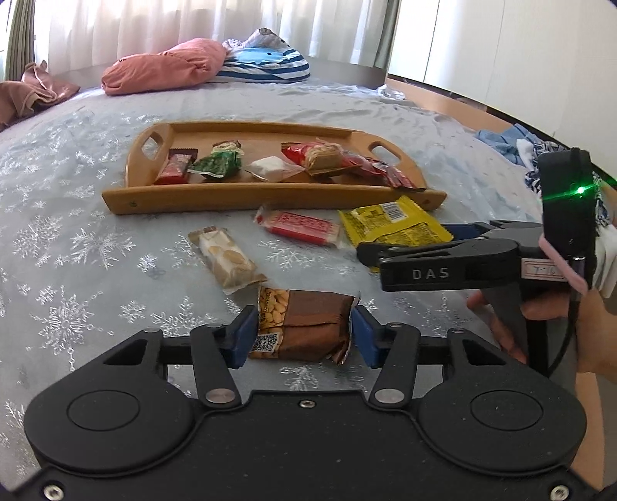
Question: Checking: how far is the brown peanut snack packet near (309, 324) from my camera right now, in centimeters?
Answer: About 13.9 centimeters from the camera.

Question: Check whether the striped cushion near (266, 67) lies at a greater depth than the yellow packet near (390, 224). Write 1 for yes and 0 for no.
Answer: 1

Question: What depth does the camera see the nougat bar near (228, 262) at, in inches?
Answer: That's 7.2 inches.

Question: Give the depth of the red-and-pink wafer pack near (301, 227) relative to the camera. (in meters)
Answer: About 0.242 meters.

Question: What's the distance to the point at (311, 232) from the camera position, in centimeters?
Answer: Close to 23.8 centimeters.

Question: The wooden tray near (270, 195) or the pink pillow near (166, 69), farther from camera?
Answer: The pink pillow, I'd say.

